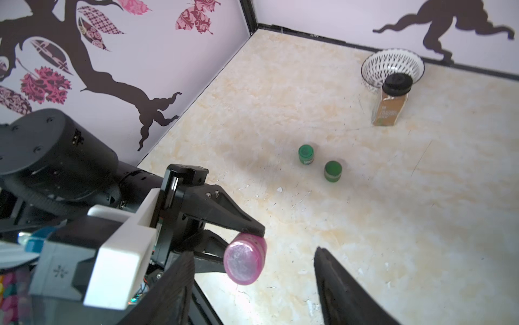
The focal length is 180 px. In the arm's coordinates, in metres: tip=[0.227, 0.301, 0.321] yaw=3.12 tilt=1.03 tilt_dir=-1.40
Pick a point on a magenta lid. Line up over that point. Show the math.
Magenta lid: at (246, 251)
Going straight down, the gripper lands at: (302, 270)
Gap right in the picture ≈ -0.022 m
Gap up in the picture ≈ 0.009 m
Picture right, in the arm's axes = (cos(yaw), sin(yaw)) = (cos(3.12), sin(3.12)) = (-1.000, 0.022)
Picture up, in the arm's axes = (-sin(yaw), cos(yaw)) = (-0.022, -1.000)
Move = gap right * picture right + gap up * picture up = -0.022 * (-1.000, 0.022) + 0.009 * (-0.022, -1.000) = (0.022, -0.009) m
Goal = tip + move = (0.227, 0.301) + (0.022, -0.009) = (0.249, 0.292) m
Distance to move = sqrt(0.022^2 + (-0.009)^2) = 0.024 m
Lined up before moving (within 0.02 m)? 0.024 >= 0.02, so no
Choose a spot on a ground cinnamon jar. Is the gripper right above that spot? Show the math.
Ground cinnamon jar: at (397, 85)
Going straight down, the gripper lands at: (302, 270)
Gap right in the picture ≈ 0.210 m
Gap up in the picture ≈ 0.268 m
Picture right, in the arm's axes = (cos(yaw), sin(yaw)) = (cos(3.12), sin(3.12)) = (-1.000, 0.022)
Picture up, in the arm's axes = (-sin(yaw), cos(yaw)) = (-0.022, -1.000)
Move = gap right * picture right + gap up * picture up = 0.210 * (-1.000, 0.022) + 0.268 * (-0.022, -1.000) = (-0.216, -0.263) m
Goal = tip + move = (0.227, 0.301) + (-0.216, -0.263) = (0.011, 0.038) m
Distance to move = sqrt((-0.216)^2 + (-0.263)^2) = 0.340 m
Lined up (within 0.02 m)? 0.340 >= 0.02, so no
